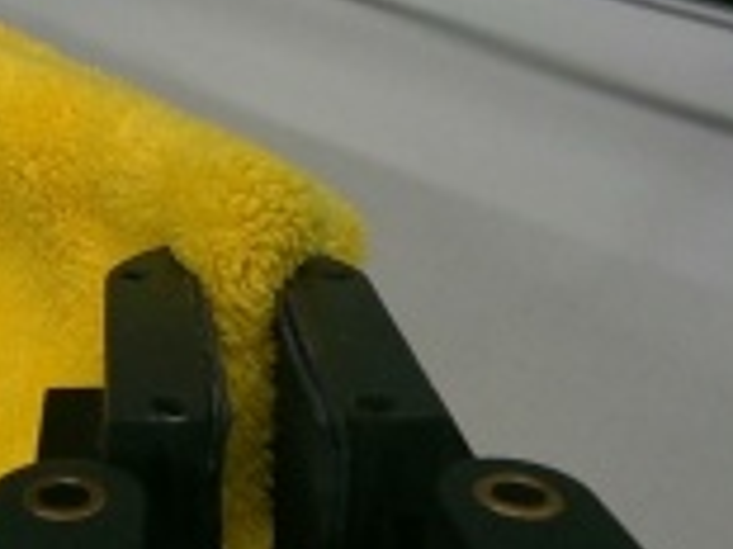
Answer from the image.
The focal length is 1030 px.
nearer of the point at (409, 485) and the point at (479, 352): the point at (409, 485)
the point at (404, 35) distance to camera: 206 mm
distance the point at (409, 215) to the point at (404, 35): 44 mm
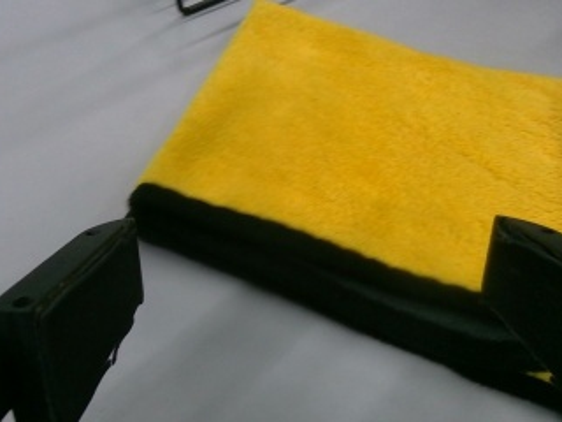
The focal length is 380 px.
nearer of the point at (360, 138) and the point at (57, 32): the point at (360, 138)
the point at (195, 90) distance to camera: 202 mm
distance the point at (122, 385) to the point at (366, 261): 96 mm
